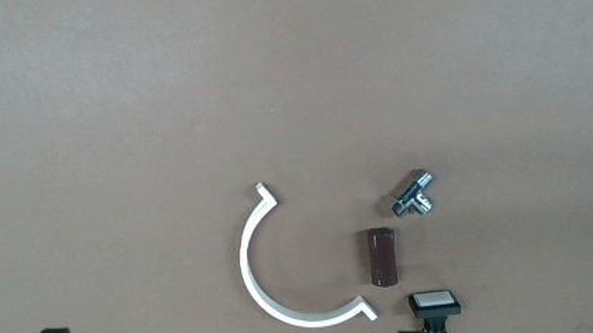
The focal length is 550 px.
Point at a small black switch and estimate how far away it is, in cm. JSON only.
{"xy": [434, 308], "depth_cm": 60.8}
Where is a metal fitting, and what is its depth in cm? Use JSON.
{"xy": [416, 193], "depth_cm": 60.6}
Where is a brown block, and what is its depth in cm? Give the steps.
Location: (380, 255)
Edge pixels: (380, 229), (384, 287)
Span in pixels = √((384 - 380)² + (287 - 229)²) = 58 px
Physical span ≈ 6.5 cm
Distance = focal length · physical span / span in pixels = 550 · 6.5 / 58 = 61.6 cm
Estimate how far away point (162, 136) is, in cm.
61.5
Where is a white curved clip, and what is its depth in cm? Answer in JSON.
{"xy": [267, 299], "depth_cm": 62.7}
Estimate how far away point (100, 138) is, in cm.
61.5
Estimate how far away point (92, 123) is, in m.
0.614
